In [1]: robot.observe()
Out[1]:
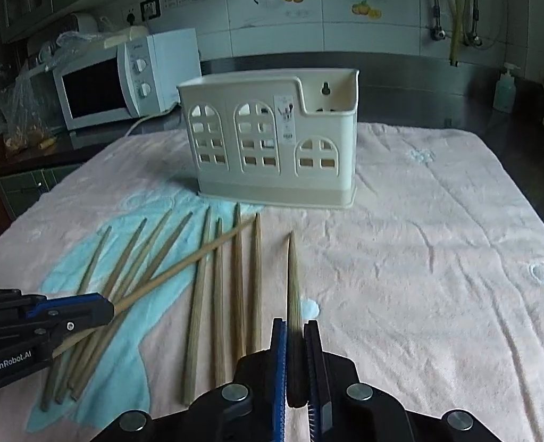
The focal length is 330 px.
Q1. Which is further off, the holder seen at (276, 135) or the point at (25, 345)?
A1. The holder seen at (276, 135)

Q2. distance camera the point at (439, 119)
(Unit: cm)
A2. 68.7 cm

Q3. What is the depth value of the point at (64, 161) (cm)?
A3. 83.6 cm

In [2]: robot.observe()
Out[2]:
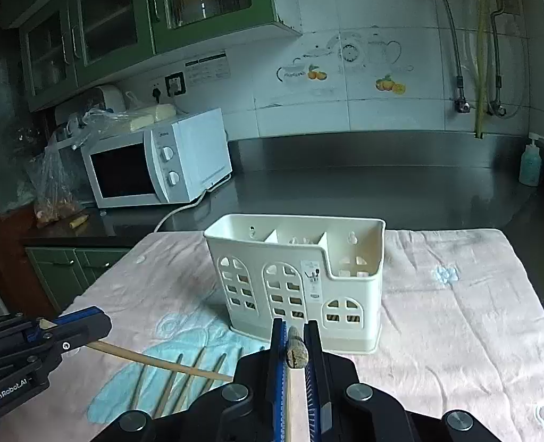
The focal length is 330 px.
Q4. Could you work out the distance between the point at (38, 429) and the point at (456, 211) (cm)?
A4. 88.0 cm

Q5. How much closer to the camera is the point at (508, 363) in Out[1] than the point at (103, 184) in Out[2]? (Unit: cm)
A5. 87.5 cm

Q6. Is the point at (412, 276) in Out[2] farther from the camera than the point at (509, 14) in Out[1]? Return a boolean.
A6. False

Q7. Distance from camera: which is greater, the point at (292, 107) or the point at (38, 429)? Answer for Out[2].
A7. The point at (292, 107)

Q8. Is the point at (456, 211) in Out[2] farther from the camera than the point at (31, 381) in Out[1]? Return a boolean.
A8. True

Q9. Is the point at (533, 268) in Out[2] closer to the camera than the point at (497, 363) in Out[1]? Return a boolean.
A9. False

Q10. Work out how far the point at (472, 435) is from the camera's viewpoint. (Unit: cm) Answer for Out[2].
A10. 4.8 cm

